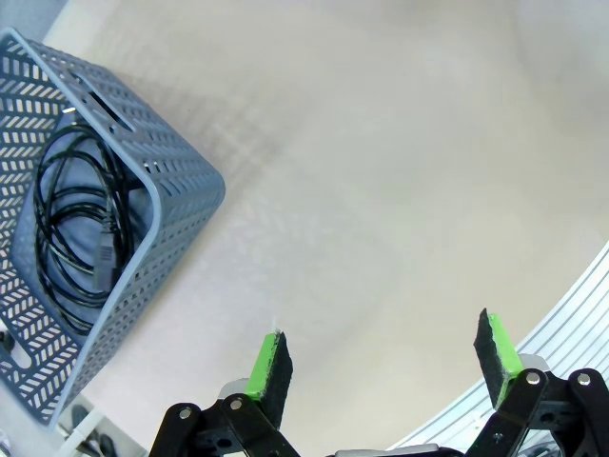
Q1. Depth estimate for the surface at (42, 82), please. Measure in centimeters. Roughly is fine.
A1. 23

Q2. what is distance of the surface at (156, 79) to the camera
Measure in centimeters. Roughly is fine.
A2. 27

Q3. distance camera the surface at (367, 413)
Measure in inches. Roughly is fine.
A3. 13

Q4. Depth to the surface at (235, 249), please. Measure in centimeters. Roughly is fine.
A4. 30

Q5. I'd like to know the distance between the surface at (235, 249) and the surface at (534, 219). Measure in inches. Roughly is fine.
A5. 10

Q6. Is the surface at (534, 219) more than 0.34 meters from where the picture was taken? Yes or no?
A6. no

